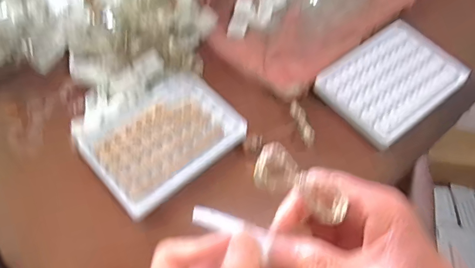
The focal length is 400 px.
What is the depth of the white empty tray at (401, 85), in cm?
40.9
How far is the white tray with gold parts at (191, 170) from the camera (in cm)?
37.8
